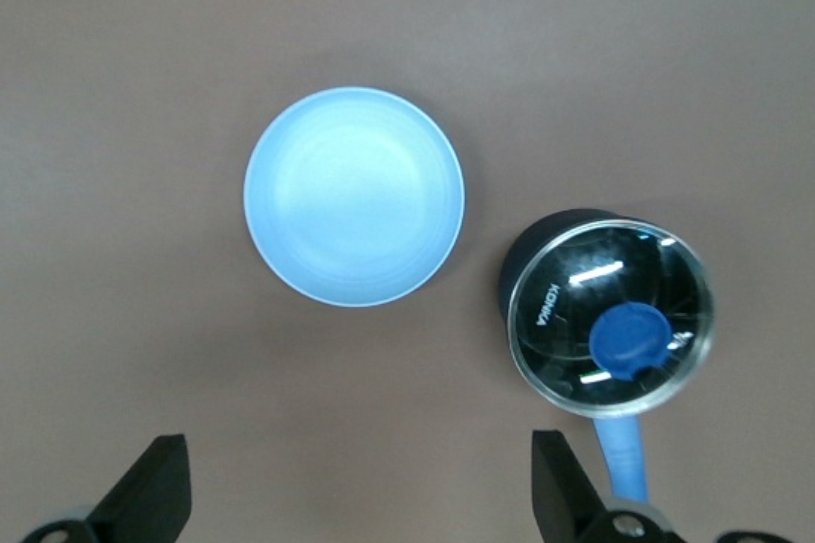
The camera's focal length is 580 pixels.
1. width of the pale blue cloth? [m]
No pale blue cloth in this image.
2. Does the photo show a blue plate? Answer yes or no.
Yes.
